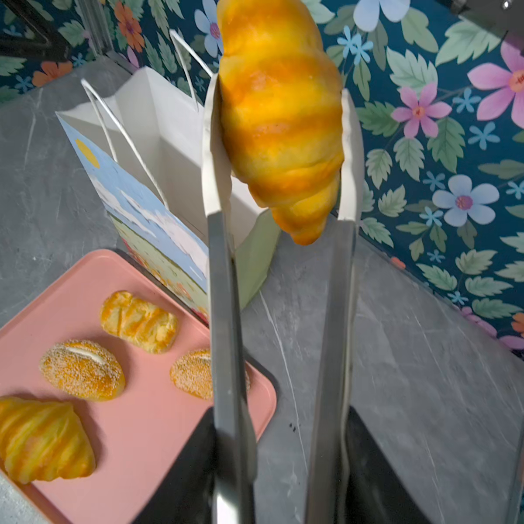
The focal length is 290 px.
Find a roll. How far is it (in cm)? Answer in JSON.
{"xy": [82, 369], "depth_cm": 37.9}
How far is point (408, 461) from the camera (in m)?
0.45
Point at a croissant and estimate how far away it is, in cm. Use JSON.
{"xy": [279, 112], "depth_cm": 10.7}
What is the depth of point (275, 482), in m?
0.41
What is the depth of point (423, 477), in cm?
44.5
